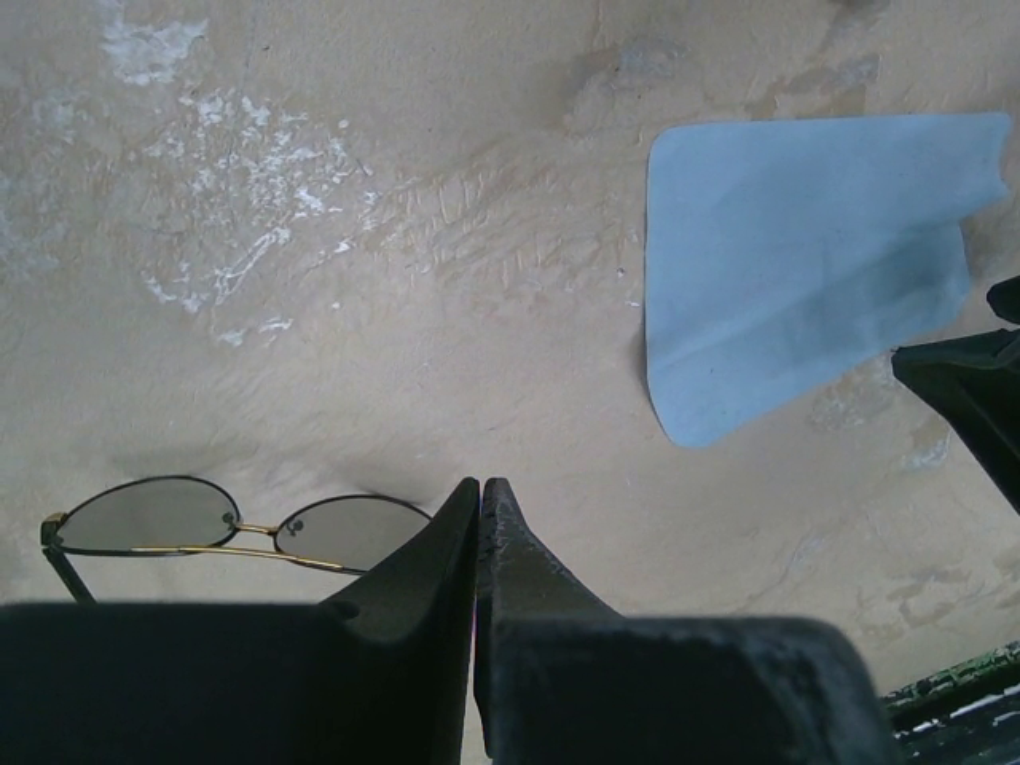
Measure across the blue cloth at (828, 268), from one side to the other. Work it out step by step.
Actual size ≈ 10.1 cm
Edges: (824, 120), (832, 378)
Size in pixels = √((832 - 824)² + (378 - 120)²) = 258 px
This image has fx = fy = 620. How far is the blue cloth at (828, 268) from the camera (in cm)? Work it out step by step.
Distance from the camera = focal length · actual size / size in pixels = 620 · 10.1 / 258 = 24.3 cm
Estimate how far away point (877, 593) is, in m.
0.31
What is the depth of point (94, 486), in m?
0.25
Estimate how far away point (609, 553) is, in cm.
28.2
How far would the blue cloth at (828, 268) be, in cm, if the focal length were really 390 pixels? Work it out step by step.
Distance from the camera = focal length · actual size / size in pixels = 390 · 10.1 / 258 = 15.3 cm
